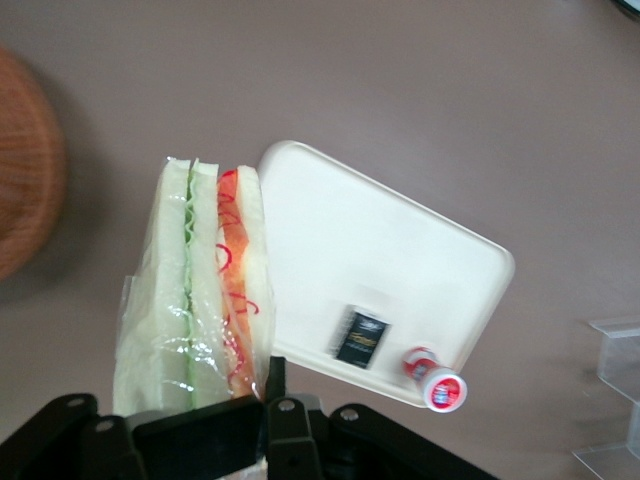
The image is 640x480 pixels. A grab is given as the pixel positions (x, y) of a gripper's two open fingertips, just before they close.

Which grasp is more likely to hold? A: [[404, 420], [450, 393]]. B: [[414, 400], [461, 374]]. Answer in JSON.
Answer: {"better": "B", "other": "finger_hits_object"}

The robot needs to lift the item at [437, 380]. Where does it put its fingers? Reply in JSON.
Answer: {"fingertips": [[414, 401], [458, 365]]}

